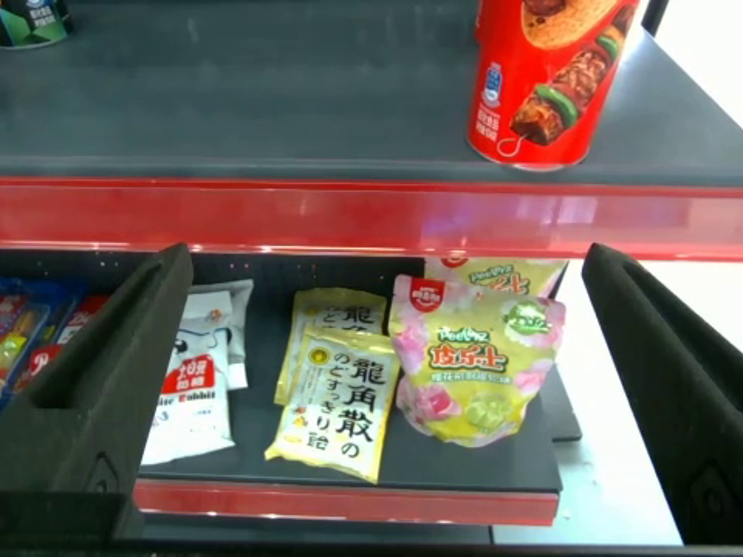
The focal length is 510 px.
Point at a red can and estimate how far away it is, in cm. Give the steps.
Location: (548, 79)
Edges: (477, 75), (610, 87)
Size in pixels = sqrt((610 - 477)^2 + (87 - 75)^2) = 134 px
Actual size ≈ 6.2 cm
Distance from the camera = focal length * actual size / size in pixels = 510 * 6.2 / 134 = 23.6 cm
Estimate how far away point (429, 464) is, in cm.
59.9
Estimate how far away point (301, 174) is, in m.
0.26
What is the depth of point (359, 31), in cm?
41.6
